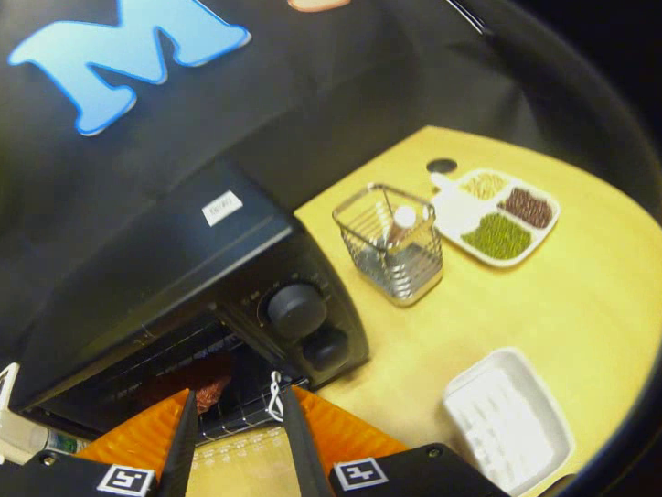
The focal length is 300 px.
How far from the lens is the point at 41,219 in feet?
0.959

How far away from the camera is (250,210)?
0.599 ft

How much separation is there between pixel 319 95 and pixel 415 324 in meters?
0.419

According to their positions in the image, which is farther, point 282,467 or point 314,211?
point 314,211

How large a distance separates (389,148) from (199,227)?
0.475 metres

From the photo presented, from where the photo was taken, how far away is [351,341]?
0.230 metres

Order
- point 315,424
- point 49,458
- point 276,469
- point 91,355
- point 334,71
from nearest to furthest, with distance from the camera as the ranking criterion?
point 49,458 < point 315,424 < point 91,355 < point 276,469 < point 334,71

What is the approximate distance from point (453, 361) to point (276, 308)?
0.621 feet

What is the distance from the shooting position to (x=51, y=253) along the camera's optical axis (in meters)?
0.319

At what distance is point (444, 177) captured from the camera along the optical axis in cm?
42.7

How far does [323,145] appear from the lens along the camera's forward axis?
0.484 meters

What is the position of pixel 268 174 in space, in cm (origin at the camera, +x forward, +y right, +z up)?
(46.1, -9.6, 13.9)

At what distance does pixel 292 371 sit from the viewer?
0.210 metres

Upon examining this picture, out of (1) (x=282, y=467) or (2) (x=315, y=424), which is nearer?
(2) (x=315, y=424)

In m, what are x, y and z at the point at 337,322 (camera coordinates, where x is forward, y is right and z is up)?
(0.206, 0.007, -0.059)

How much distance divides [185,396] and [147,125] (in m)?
0.424

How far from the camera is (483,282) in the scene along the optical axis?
0.288m
